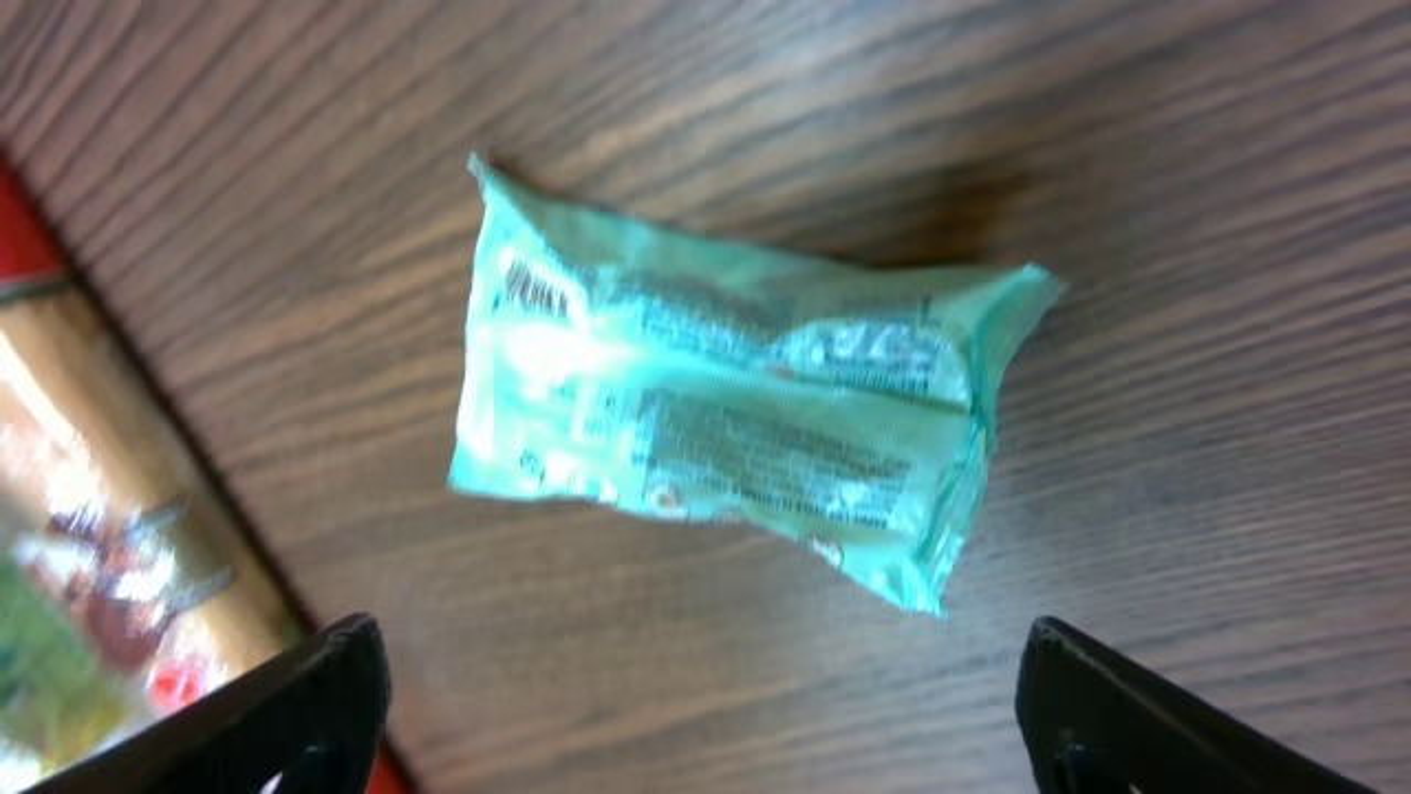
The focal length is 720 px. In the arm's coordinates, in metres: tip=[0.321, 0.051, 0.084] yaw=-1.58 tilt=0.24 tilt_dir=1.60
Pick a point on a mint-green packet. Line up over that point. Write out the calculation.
Mint-green packet: pixel (717, 382)
Spot straight below the gripper: (773, 434)
Offset right in the image ≈ -0.013 m
Offset up in the image ≈ 0.008 m
Image right, in the arm's axes = (cos(yaw), sin(yaw)) = (cos(-1.58), sin(-1.58)) = (-0.009, -1.000)
Image up, in the arm's axes = (-sin(yaw), cos(yaw)) = (1.000, -0.009)
Move = offset right · image right + offset up · image up = -0.013 · (-0.009, -1.000) + 0.008 · (1.000, -0.009) = (0.008, 0.013) m
Goal = tip + move = (0.321, 0.051) + (0.008, 0.013) = (0.329, 0.064) m
Distance to move = √(0.008² + 0.013²) = 0.015 m
Lined up already (within 0.02 m)? 0.015 < 0.02, so yes
